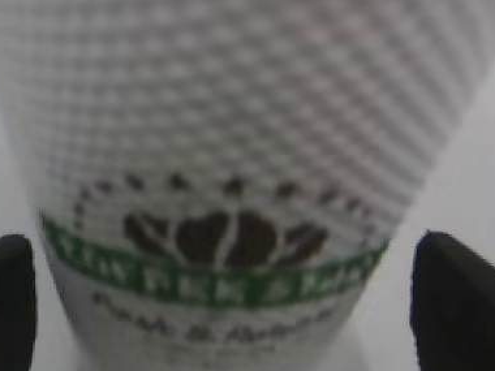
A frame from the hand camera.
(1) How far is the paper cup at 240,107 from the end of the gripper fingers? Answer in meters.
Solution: 0.064 m
